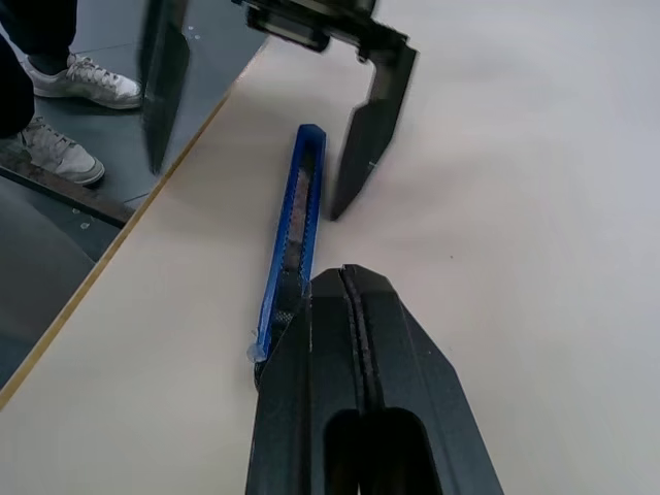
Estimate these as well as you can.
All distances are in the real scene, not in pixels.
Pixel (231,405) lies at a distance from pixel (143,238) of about 6 centimetres.
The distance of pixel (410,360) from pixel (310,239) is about 9 centimetres.
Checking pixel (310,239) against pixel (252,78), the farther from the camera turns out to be pixel (252,78).
